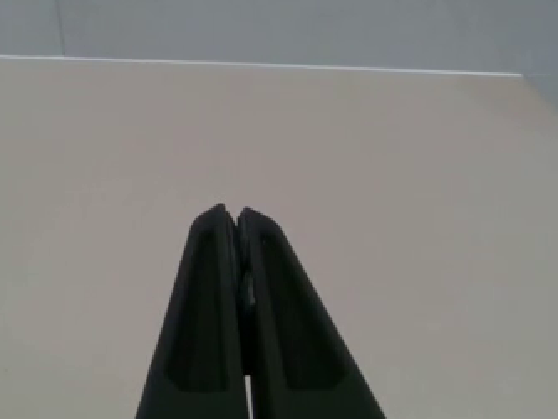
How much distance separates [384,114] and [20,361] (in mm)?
449

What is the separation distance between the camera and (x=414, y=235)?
0.47 m

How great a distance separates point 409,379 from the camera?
0.36 metres

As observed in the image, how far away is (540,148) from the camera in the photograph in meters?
0.60

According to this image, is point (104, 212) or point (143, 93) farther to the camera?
point (143, 93)

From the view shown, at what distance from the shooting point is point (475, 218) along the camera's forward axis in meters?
0.49

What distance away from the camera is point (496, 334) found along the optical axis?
39.9 cm

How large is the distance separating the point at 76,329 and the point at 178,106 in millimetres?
309

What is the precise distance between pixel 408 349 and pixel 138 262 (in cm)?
20.2

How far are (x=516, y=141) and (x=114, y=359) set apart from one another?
462 millimetres

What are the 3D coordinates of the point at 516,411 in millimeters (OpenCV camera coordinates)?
(143, 124, 352)

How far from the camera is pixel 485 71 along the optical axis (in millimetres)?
732

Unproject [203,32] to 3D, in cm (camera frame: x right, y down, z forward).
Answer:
(-9.5, -21.8, 68.4)

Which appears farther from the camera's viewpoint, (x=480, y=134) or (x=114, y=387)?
(x=480, y=134)

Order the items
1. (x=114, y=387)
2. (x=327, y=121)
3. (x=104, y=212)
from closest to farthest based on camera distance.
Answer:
(x=114, y=387)
(x=104, y=212)
(x=327, y=121)

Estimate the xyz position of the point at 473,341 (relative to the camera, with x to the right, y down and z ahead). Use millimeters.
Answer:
(130, 90, 391)

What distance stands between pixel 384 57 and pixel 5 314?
21.44 inches

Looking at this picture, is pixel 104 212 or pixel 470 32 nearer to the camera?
pixel 104 212

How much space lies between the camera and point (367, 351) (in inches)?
14.62

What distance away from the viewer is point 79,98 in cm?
58.8

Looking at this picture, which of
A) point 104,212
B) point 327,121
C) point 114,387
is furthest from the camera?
point 327,121

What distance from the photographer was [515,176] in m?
0.55

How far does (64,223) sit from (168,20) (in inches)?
13.39
